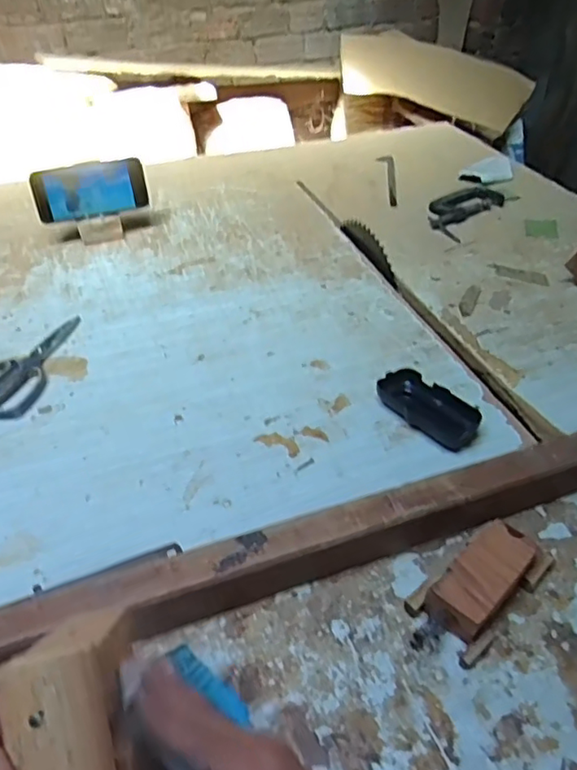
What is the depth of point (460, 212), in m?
0.997
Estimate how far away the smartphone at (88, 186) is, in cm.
89.9
